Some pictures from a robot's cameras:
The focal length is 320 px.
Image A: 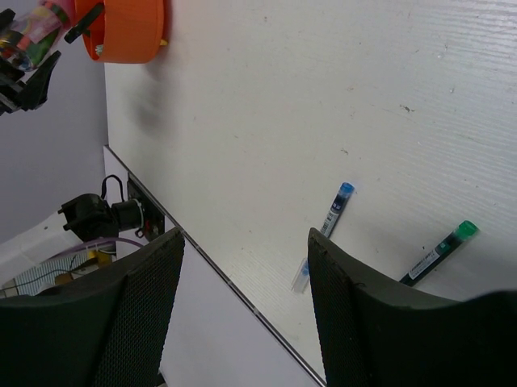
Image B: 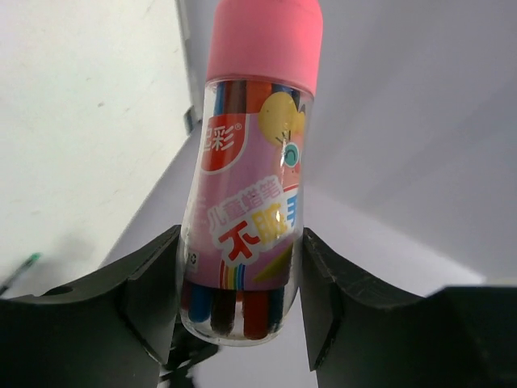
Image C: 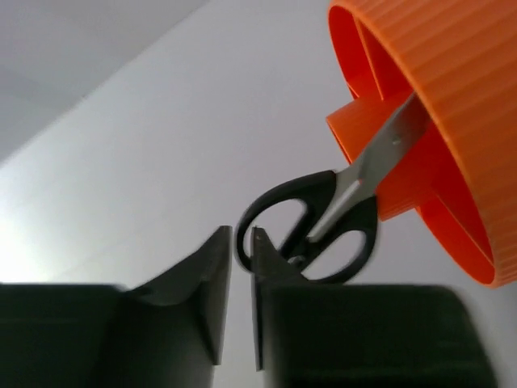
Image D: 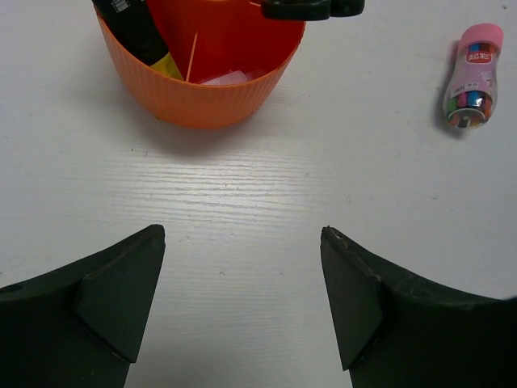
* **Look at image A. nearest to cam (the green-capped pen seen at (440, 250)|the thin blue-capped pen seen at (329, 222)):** the green-capped pen
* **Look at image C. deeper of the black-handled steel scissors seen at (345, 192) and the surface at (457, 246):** the surface at (457, 246)
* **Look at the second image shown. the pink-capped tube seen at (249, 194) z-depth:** 107 mm
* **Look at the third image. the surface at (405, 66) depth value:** 92 mm
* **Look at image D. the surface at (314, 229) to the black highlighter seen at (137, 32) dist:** 216 mm
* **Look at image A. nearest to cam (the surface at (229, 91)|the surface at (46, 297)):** the surface at (46, 297)
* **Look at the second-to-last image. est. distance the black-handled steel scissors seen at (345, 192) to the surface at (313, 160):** 378 mm
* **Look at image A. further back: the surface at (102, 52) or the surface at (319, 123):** the surface at (102, 52)
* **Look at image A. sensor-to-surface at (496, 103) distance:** 185 mm
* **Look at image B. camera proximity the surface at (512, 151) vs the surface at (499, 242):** the surface at (512, 151)
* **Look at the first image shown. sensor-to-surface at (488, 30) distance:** 182 mm
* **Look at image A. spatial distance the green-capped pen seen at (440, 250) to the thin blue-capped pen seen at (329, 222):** 96 mm
